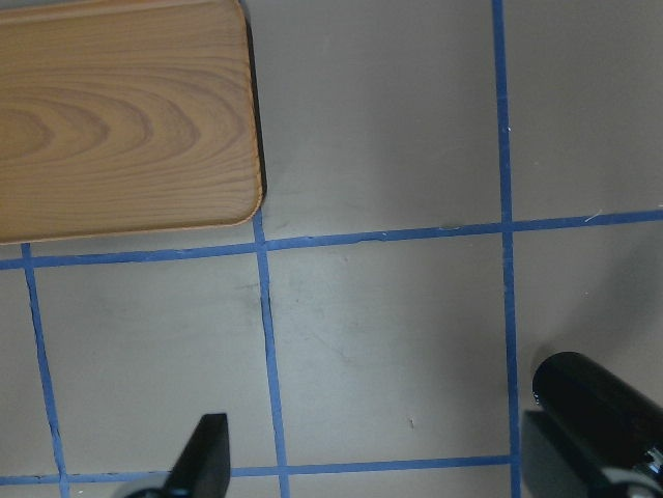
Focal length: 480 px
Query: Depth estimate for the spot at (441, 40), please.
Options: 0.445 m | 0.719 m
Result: 0.445 m
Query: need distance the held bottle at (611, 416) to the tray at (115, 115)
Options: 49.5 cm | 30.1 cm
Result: 49.5 cm
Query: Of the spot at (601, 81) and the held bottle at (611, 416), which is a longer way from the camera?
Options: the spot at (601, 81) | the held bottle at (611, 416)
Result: the spot at (601, 81)
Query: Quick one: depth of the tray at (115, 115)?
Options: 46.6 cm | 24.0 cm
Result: 46.6 cm
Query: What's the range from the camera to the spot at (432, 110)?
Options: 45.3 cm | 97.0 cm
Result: 45.3 cm
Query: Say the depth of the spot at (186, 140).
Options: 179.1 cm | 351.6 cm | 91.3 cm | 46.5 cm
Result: 46.5 cm
